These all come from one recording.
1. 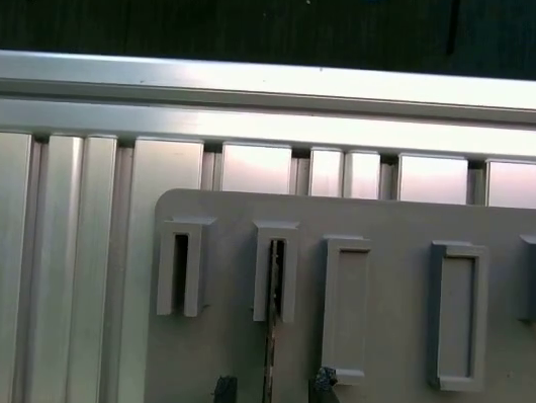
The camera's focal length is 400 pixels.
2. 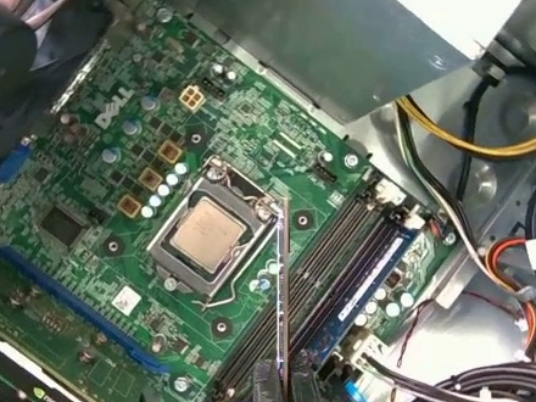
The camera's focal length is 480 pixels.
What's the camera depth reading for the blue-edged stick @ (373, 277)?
In this image, the depth of the blue-edged stick @ (373, 277) is roughly 0.256 metres.
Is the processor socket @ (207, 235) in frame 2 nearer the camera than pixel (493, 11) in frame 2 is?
no
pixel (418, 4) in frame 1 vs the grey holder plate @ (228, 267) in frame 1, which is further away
Comparing how far pixel (418, 4) in frame 1 and the grey holder plate @ (228, 267) in frame 1 are from the camera, the farther is pixel (418, 4) in frame 1.
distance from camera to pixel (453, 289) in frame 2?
Pixel (453, 289) in frame 2 has a depth from the camera of 0.288 metres.
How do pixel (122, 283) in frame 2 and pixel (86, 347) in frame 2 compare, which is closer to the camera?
In the depth comparison of pixel (122, 283) in frame 2 and pixel (86, 347) in frame 2, the closer one is pixel (86, 347) in frame 2.
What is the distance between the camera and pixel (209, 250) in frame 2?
Pixel (209, 250) in frame 2 lies at roughly 0.264 metres from the camera.
